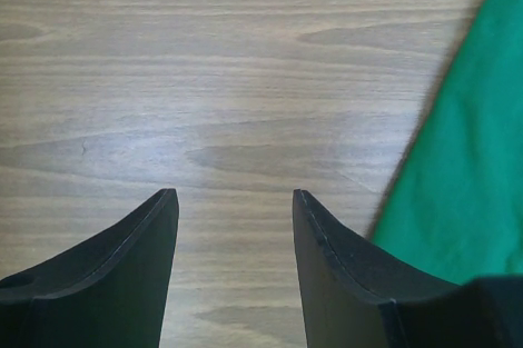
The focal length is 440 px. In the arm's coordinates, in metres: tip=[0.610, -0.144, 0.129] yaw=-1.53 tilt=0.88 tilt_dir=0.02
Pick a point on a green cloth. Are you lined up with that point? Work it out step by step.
Green cloth: pixel (497, 194)
Spot straight below the gripper: (237, 178)
Gap right in the image ≈ 0.147 m
Gap up in the image ≈ -0.009 m
Image right, in the arm's axes = (cos(yaw), sin(yaw)) = (cos(-1.53), sin(-1.53)) = (0.041, -0.999)
Image up, in the arm's axes = (-sin(yaw), cos(yaw)) = (0.999, 0.041)
Move = gap right · image right + gap up · image up = 0.147 · (0.041, -0.999) + (-0.009) · (0.999, 0.041) = (-0.003, -0.147) m
Target = tip + move = (0.610, -0.144) + (-0.003, -0.147) = (0.607, -0.291) m
Distance to move = √((-0.003)² + (-0.147)²) = 0.147 m
Lined up (within 0.02 m)? 0.147 ≥ 0.02, so no
